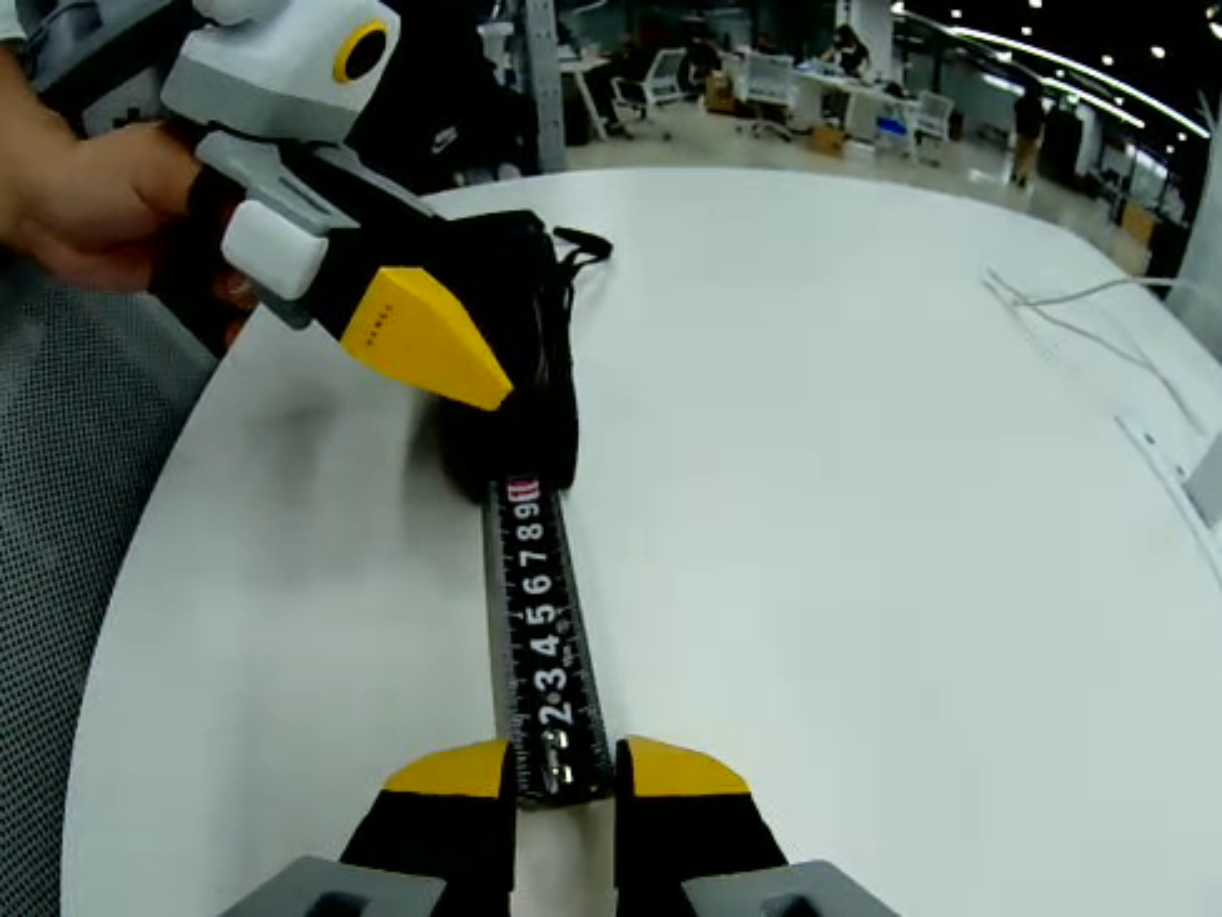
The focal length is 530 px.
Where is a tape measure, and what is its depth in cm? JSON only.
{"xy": [537, 615], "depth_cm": 14.3}
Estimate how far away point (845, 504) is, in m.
0.179
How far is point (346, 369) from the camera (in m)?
0.260
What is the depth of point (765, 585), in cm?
16.0
